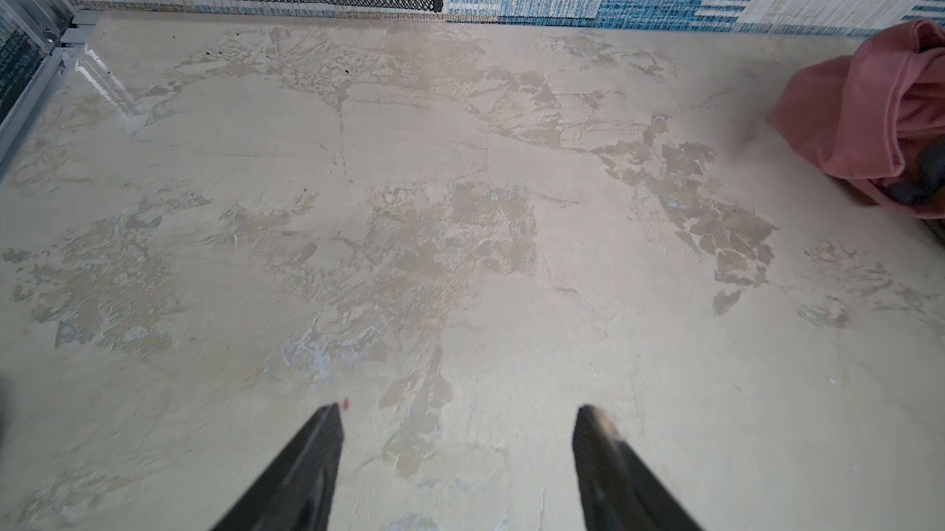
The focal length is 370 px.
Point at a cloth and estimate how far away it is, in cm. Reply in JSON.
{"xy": [865, 107], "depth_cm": 32.0}
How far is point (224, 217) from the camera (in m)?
0.296
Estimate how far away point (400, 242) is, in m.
0.300
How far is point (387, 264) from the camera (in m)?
0.290
